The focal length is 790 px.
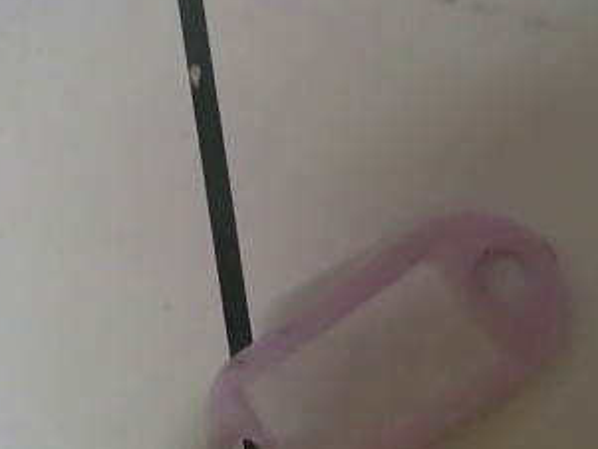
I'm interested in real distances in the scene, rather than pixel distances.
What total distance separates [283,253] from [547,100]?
39 mm

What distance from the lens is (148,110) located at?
0.374ft

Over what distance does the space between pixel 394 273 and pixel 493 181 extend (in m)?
0.017

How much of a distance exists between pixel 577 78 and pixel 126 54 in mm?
62

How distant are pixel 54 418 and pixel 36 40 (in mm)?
60

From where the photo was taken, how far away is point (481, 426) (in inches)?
3.95

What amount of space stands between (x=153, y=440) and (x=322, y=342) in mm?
32

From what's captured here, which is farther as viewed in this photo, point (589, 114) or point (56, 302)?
point (56, 302)

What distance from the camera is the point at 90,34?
0.383 feet

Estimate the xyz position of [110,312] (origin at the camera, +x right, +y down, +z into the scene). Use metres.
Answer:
(-0.029, 0.014, 0.119)

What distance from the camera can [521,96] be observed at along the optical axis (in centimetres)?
9.6

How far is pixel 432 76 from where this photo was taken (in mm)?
100

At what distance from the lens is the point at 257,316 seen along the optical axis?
110 millimetres

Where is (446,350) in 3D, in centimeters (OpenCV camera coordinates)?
(1.9, 1.6, 10.1)

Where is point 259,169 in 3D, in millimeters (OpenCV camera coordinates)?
(-6, -7, 109)

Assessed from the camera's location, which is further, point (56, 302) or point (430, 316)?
point (56, 302)

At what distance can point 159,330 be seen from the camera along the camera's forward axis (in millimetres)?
116

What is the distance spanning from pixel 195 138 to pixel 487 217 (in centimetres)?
4.2

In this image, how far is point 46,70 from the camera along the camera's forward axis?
120 millimetres

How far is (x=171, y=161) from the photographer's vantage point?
113 millimetres

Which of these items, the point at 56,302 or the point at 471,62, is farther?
the point at 56,302
